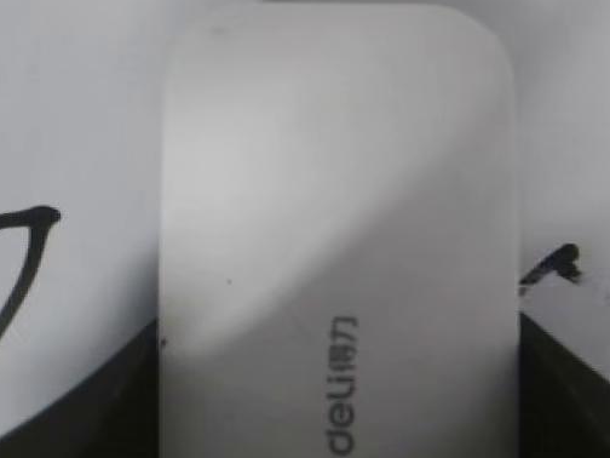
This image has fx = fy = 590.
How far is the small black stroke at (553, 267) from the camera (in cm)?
14.5
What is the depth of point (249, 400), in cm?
10.0
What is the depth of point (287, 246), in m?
0.100
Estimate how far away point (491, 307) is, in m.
0.101
